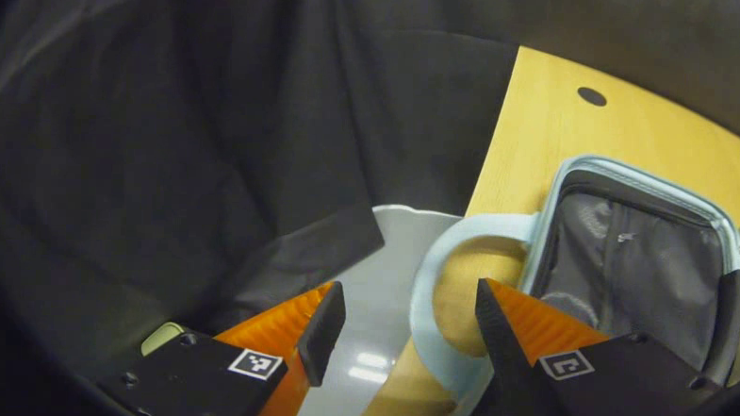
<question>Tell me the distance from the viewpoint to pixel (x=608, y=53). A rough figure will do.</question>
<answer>14 inches</answer>
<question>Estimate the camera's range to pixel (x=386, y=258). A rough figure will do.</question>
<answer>40 inches</answer>
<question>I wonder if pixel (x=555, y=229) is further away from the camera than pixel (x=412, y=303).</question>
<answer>Yes</answer>
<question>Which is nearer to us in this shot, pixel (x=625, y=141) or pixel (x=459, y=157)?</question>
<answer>Pixel (x=625, y=141)</answer>
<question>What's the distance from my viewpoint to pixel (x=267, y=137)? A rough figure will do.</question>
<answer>21 inches</answer>
